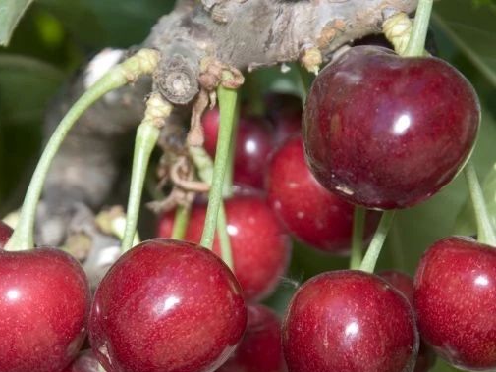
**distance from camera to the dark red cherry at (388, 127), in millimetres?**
216mm

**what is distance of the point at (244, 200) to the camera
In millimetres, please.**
298mm

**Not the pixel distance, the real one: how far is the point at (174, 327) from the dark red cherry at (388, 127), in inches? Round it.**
2in

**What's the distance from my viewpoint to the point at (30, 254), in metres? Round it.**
0.24m

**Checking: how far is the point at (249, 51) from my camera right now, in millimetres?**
254mm

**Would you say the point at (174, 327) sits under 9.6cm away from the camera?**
No

